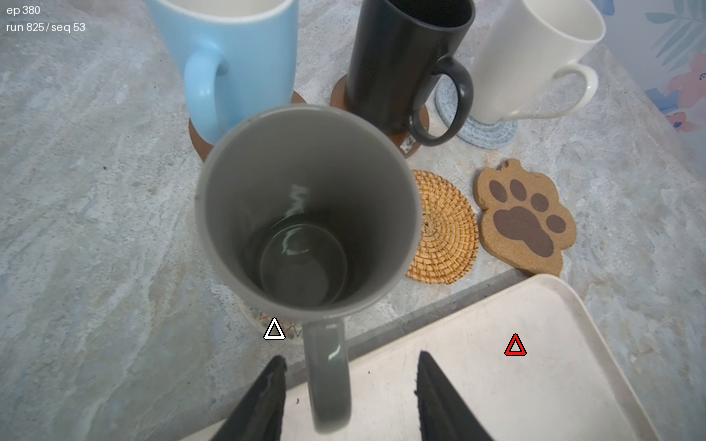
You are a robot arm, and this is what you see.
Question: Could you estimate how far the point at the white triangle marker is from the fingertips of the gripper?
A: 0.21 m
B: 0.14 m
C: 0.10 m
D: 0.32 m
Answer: C

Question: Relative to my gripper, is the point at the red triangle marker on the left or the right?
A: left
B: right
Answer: B

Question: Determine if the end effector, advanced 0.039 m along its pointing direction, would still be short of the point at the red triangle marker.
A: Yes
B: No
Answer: A

